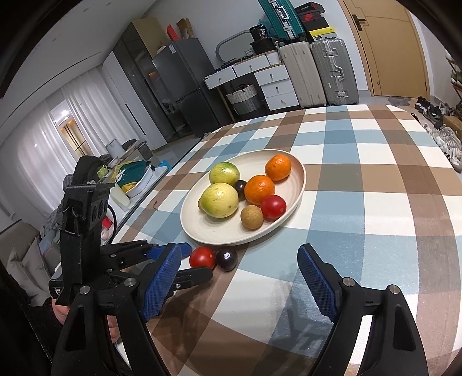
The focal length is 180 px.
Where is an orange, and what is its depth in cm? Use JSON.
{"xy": [260, 187], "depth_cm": 24.6}
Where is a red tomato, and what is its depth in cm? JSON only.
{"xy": [273, 206], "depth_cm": 22.0}
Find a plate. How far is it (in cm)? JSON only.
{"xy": [204, 229], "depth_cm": 28.1}
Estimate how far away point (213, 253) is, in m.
0.219
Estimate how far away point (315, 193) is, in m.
0.245
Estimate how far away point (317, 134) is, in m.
0.368
